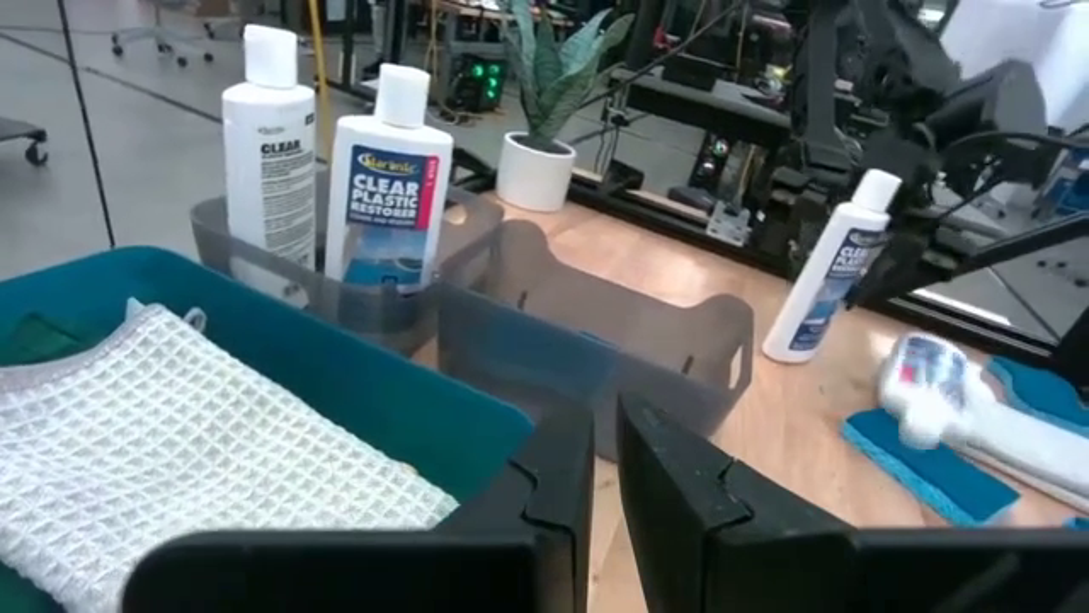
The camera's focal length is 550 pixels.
Query: xyz of the blue sponge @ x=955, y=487 relative to the camera, in cm, axes x right, y down, z forward.
Result: (28.2, 12.1, 37.8)
Query: x, y, z in cm of the white bottle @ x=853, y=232 relative to the camera (x right, y down, z forward)?
Result: (24.7, -6.5, 44.6)
